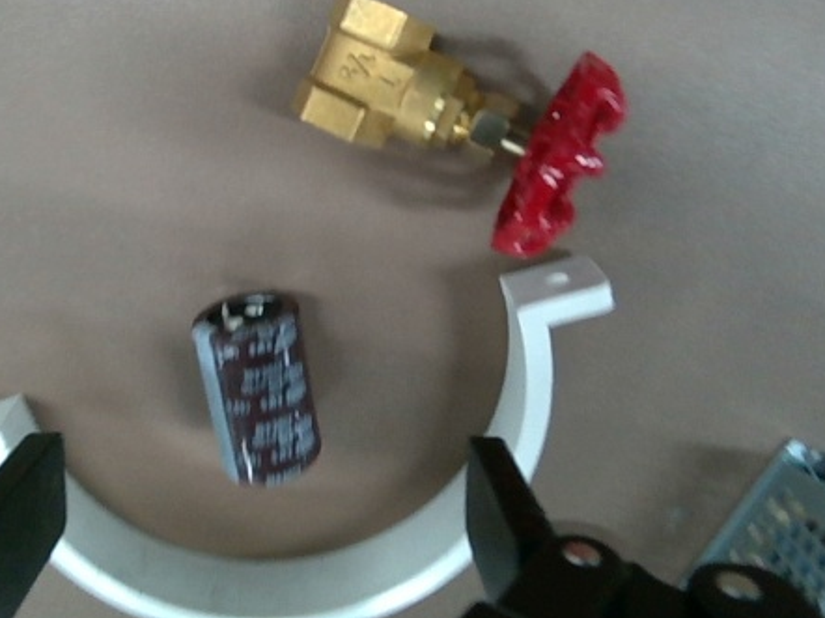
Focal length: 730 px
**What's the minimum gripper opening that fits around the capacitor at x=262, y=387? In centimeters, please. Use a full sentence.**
The capacitor at x=262, y=387 has a width of 3cm.

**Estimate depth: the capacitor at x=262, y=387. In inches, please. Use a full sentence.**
The distance between the lens and the capacitor at x=262, y=387 is 8in.

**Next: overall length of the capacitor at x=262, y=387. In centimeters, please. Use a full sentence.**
At its longest, the capacitor at x=262, y=387 measures roughly 5cm.

